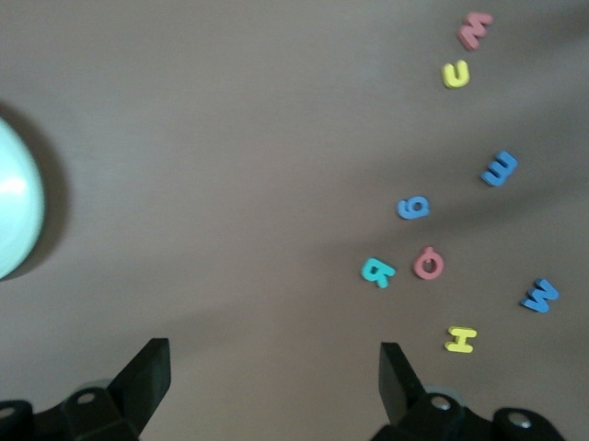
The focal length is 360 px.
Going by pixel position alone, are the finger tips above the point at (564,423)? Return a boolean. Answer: true
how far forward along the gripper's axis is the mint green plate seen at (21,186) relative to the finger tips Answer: approx. 7.9 inches
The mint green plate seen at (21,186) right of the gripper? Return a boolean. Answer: false
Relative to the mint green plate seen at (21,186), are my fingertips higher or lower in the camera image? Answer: lower
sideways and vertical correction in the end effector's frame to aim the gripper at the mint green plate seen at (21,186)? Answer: left: 10.6 inches and up: 3.3 inches
